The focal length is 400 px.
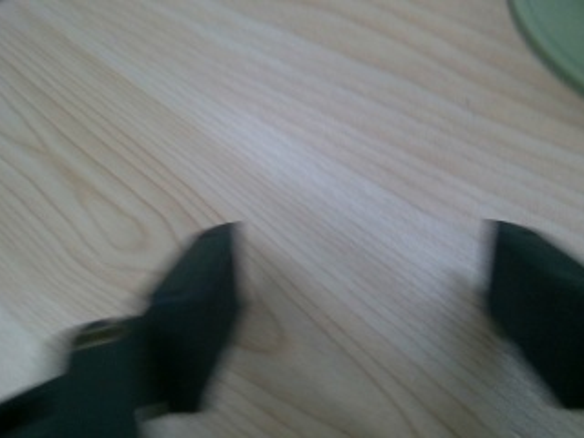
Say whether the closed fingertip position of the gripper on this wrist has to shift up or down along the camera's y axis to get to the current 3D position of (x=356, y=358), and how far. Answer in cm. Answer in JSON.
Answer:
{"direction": "down", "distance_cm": 2.9}

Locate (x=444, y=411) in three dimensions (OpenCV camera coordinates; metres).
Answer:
(0.036, 0.046, 0.090)

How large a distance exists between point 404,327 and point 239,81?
0.104 m

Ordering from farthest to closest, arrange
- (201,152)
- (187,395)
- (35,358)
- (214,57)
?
(214,57)
(201,152)
(35,358)
(187,395)

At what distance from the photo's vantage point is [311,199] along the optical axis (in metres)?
0.122

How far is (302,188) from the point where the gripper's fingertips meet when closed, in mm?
26

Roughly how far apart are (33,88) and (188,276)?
5.07 inches

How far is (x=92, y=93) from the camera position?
0.151m

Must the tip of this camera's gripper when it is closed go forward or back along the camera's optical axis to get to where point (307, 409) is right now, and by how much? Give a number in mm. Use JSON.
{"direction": "back", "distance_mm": 17}

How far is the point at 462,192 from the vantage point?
118 mm

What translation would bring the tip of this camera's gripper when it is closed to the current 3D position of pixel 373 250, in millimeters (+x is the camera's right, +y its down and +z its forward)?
(4, 3, 1)

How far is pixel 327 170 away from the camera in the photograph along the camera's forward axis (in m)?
0.126

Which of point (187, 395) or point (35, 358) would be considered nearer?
point (187, 395)

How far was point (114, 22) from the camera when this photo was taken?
0.171 metres

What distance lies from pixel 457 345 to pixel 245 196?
74 mm

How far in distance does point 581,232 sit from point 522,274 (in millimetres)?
55

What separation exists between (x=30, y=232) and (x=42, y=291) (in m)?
0.021

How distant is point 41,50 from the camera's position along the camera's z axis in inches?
6.53

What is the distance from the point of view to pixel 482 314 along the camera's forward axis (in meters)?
0.100

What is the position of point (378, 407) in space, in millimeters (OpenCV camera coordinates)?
(21, 45, 93)

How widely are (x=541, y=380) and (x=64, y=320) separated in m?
0.114

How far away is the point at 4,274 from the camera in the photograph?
0.119m

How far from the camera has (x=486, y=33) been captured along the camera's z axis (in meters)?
0.150

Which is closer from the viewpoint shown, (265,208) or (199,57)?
(265,208)

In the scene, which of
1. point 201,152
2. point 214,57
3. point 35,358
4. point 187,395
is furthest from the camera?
point 214,57

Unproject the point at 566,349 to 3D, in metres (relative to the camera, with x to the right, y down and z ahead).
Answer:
(0.045, 0.021, 0.061)

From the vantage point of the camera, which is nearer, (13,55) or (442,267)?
(442,267)
